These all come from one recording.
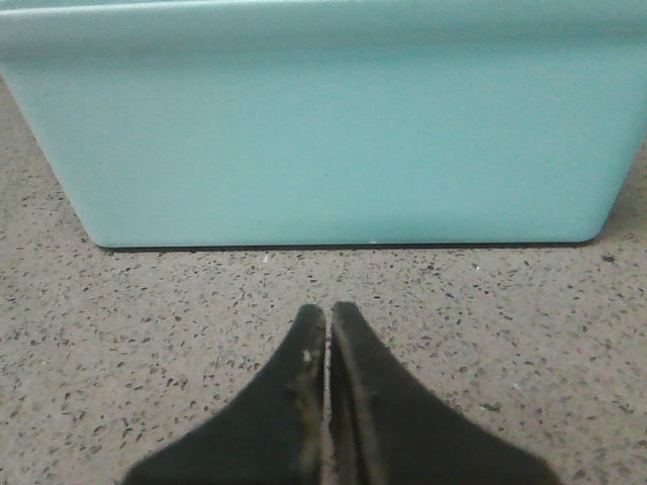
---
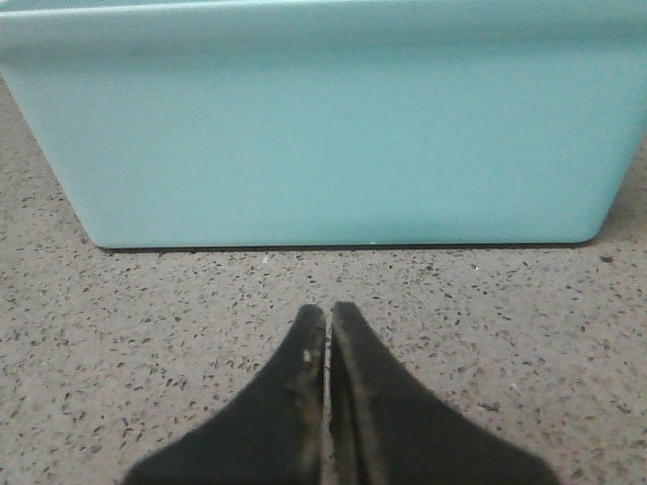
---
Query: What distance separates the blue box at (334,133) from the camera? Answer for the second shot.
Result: Looks like 17.8 centimetres.
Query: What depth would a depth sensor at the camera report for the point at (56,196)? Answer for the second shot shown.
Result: Maybe 27.0 centimetres.
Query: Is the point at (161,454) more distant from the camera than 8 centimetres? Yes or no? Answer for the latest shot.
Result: no
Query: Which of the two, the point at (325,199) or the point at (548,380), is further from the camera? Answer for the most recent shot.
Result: The farther one is the point at (325,199).
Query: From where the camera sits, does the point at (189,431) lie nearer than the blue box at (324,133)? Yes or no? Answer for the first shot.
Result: yes
